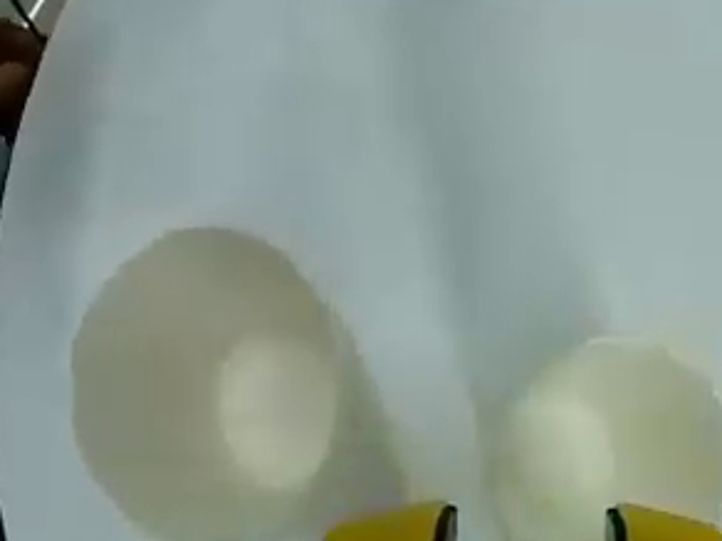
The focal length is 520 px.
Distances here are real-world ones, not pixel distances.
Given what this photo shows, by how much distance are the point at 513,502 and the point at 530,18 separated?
10.38 inches

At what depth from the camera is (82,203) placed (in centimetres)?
26.8

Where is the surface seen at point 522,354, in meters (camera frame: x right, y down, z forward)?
(0.068, 0.037, 0.213)

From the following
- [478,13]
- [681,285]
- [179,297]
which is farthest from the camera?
[478,13]

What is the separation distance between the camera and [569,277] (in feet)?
0.725

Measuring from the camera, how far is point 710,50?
10.01 inches

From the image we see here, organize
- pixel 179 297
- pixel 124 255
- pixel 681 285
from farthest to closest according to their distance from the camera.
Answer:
pixel 124 255, pixel 681 285, pixel 179 297

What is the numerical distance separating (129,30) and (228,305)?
281mm

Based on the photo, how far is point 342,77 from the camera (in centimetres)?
27.1

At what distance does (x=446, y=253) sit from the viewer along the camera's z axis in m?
0.232

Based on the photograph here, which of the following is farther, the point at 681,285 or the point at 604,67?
the point at 604,67

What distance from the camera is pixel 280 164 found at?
25.8cm

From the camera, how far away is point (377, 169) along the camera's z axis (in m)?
0.250

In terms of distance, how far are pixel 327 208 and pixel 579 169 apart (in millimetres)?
125

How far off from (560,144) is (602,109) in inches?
1.41

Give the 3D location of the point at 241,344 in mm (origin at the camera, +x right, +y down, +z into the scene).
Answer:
(-31, 18, 129)

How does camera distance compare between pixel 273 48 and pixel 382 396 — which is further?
pixel 273 48

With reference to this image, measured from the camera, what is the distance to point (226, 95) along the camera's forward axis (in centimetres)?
27.8

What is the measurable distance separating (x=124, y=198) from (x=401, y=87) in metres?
0.163

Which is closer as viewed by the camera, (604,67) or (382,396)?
(382,396)

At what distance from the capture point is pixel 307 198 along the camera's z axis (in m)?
0.249

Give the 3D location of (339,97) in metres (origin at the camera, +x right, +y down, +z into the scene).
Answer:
(-0.015, -0.090, 0.266)

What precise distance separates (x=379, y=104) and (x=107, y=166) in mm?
161
